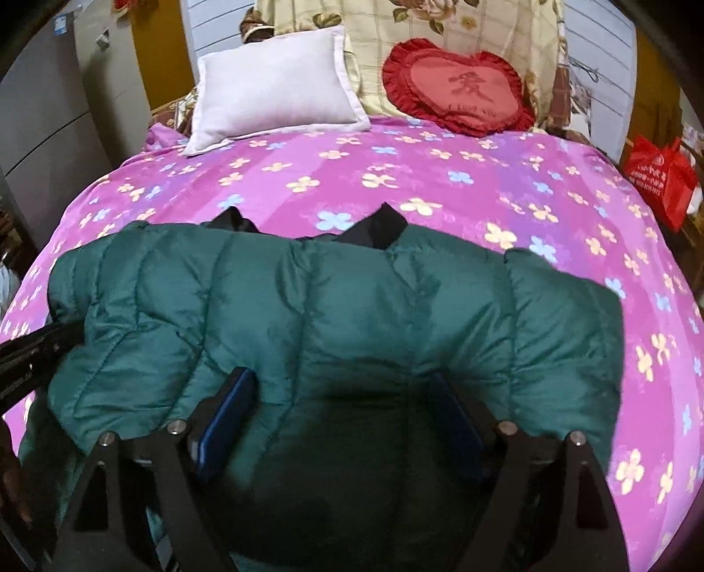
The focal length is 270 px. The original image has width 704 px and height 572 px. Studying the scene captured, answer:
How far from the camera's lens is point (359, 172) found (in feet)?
1.051

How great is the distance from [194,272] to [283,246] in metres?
0.050

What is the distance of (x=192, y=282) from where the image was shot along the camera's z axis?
125mm

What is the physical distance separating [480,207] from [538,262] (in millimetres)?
136

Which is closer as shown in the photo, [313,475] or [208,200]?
[313,475]

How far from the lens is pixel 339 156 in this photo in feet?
1.182

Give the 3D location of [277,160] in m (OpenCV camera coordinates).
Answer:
(-0.098, -0.218, 0.372)

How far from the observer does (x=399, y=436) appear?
0.097 m

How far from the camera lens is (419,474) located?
85 millimetres

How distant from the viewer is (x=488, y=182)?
0.987 feet

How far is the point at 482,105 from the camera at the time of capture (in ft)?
1.613

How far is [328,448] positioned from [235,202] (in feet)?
0.985

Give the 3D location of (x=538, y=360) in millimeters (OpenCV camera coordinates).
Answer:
(99, 30, 105)

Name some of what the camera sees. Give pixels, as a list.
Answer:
- grey cabinet (53, 97)
- red bag (660, 176)

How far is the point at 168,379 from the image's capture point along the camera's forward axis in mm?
107

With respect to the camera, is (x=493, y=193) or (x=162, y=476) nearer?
(x=162, y=476)

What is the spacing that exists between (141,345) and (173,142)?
2.428 ft

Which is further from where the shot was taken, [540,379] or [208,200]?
[208,200]
